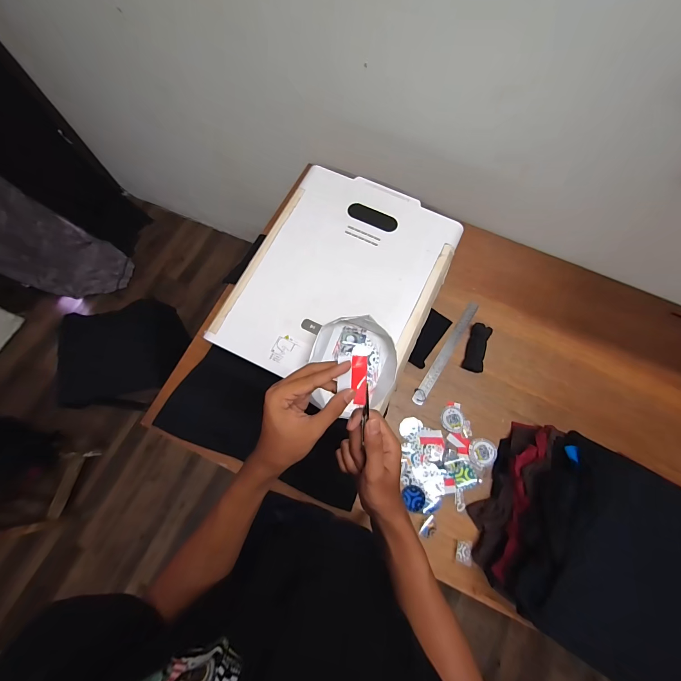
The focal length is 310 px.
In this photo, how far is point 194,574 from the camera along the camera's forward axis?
0.34 m

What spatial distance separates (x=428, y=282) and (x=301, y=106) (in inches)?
64.00

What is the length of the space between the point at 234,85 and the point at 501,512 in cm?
218.9

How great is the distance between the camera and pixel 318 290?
2.199 feet

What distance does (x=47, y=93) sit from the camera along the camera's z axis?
1.43 metres

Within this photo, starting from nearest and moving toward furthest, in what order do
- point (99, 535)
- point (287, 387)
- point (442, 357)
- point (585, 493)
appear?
1. point (287, 387)
2. point (585, 493)
3. point (442, 357)
4. point (99, 535)

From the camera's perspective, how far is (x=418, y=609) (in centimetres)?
35.5

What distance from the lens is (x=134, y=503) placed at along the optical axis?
4.452ft

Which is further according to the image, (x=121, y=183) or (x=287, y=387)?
(x=121, y=183)

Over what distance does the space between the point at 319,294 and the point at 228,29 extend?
5.577 feet

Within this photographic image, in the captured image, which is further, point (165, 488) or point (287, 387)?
point (165, 488)

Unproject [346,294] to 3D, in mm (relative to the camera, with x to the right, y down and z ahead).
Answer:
(12, -101, 668)

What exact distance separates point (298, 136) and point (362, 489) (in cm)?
200.6

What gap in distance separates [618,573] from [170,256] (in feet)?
7.10

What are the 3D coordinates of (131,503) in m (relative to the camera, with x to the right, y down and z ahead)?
(-0.924, 0.722, 1.353)

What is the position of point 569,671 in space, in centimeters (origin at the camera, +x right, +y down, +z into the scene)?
(93.0, 134.7, 124.3)

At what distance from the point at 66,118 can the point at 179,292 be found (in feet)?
3.24

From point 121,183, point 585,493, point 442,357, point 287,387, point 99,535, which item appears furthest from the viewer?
point 121,183

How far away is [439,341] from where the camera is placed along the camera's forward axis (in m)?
0.81

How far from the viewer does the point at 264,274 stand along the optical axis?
0.68m

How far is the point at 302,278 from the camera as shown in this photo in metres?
0.68

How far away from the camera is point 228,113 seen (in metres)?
1.69

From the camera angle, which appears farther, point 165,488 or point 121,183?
point 121,183
